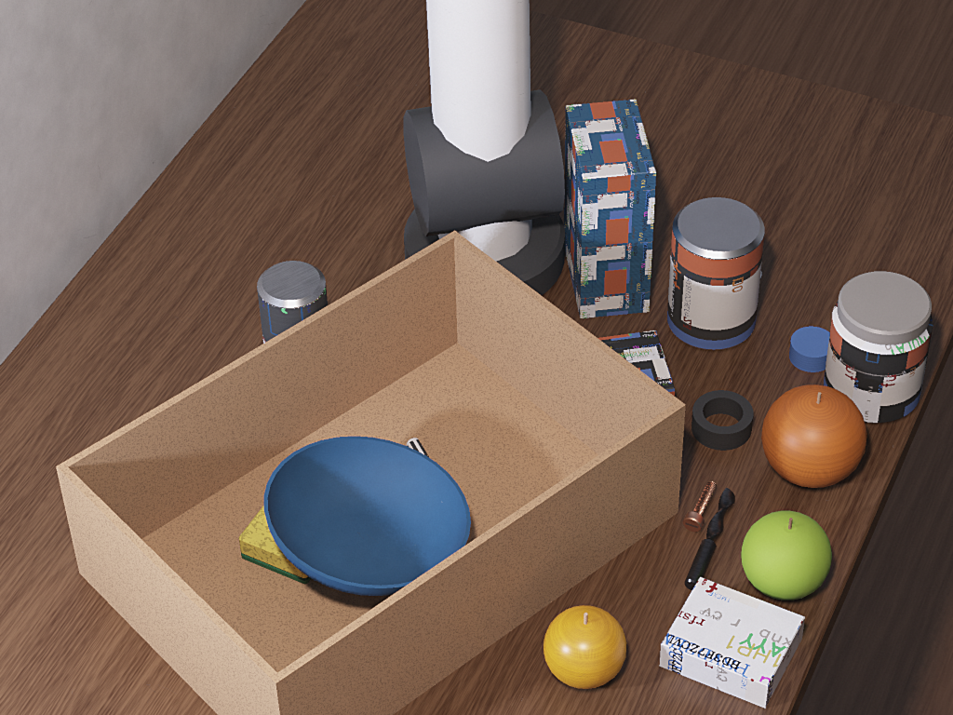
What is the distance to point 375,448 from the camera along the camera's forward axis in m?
1.726

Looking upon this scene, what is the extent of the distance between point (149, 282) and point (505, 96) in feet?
1.211

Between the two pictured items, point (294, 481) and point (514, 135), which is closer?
point (294, 481)

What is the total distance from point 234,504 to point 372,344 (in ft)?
0.554

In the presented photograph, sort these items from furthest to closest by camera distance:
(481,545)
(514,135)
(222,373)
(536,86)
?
(536,86), (514,135), (222,373), (481,545)

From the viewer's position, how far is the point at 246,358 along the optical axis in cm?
170.4

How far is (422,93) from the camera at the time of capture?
83.48 inches

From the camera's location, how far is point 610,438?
1.759m

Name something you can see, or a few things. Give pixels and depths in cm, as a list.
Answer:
- can (715,273): 180.6 cm
- box (609,208): 181.7 cm

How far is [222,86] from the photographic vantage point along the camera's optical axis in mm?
2163

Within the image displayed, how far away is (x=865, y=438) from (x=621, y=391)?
0.634 ft

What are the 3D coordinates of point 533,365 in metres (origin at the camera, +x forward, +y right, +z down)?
(1.798, 0.046, 0.006)

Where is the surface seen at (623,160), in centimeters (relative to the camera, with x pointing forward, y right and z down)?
(180.6, 11.7, -15.7)

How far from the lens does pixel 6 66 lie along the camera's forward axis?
1.794 meters

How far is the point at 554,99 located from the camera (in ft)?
6.927

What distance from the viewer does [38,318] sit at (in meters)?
1.959

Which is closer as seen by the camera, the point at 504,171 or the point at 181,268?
the point at 504,171

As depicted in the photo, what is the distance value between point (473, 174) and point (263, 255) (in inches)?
9.32
